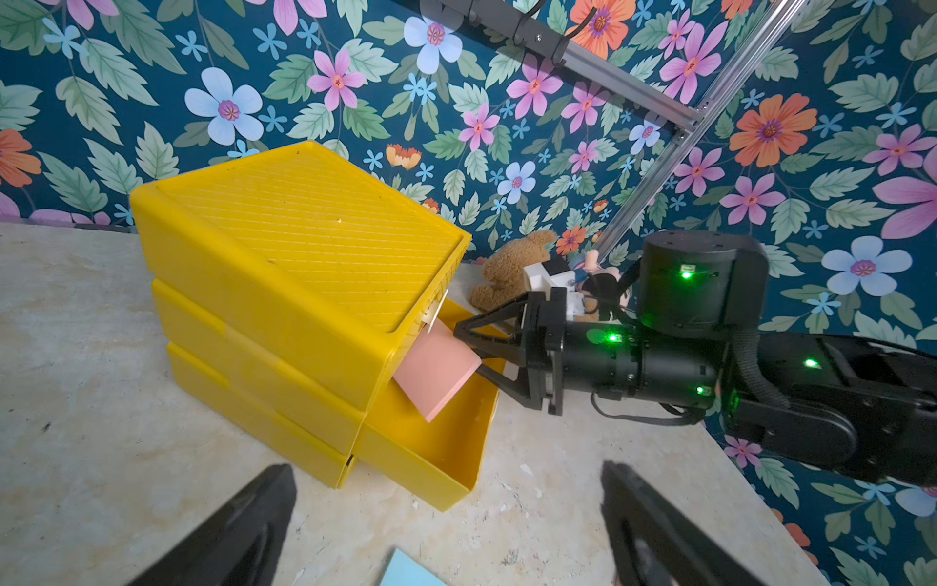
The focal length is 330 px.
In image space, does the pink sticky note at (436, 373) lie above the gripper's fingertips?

yes

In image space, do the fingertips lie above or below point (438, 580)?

above

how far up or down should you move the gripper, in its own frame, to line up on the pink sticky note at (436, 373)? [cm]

9.7 cm down

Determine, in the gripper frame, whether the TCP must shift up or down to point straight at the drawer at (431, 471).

down

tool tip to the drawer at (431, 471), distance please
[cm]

approx. 18.6 cm

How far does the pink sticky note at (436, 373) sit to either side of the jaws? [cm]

1.5 cm to the left

